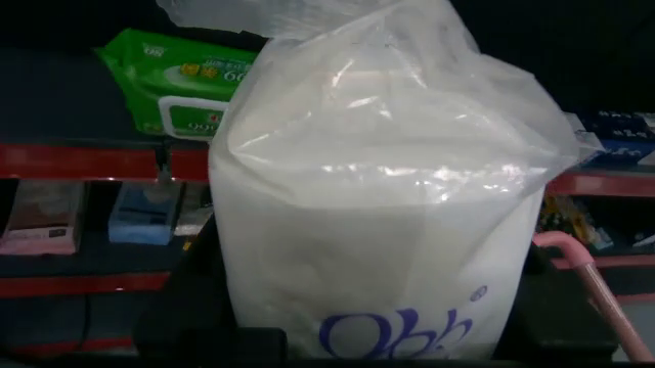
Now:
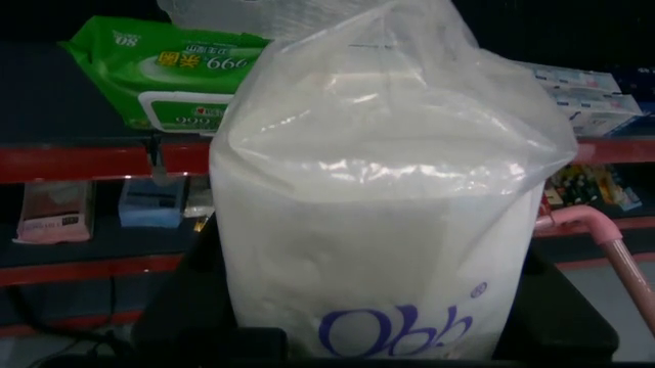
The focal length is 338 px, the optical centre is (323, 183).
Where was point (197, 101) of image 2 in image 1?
[211, 108]
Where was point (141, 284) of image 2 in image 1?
[119, 309]
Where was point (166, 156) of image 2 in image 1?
[172, 163]
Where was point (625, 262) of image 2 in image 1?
[598, 285]
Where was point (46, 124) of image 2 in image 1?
[63, 125]
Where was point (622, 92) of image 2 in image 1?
[586, 130]
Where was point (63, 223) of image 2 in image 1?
[50, 235]
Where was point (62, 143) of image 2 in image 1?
[77, 143]
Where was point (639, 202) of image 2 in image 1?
[610, 242]
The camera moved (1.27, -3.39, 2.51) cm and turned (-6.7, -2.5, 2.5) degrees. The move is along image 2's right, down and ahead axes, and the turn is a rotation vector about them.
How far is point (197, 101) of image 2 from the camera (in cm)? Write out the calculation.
Same point in image 1: (211, 108)
Lens distortion: small
With the camera's turn undone = (211, 108) rotated by (6.7, 2.5, -2.5) degrees = (220, 71)
Parallax in y = 71 − 101 = -30 px
Pixels from centre = 71 − 183 = -112 px
Depth = (focal length × move down − pixels from centre × move ahead) / parallax = (338 × (-3.39) − (-112) × 2.51) / (-30) = (-1145.82 − (-281.12)) / (-30) = -864.7 / (-30) = 28.8 cm
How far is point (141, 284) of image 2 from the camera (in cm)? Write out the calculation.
Same point in image 1: (119, 309)
Lens distortion: small
With the camera's turn undone = (119, 309) rotated by (6.7, 2.5, -2.5) degrees = (150, 271)
Parallax in y = 271 − 284 = -13 px
Pixels from centre = 271 − 183 = 88 px
Depth = (focal length × move down − pixels from centre × move ahead) / parallax = (338 × (-3.39) − 88 × 2.51) / (-13) = (-1145.82 − 220.88) / (-13) = -1366.7 / (-13) = 105.1 cm
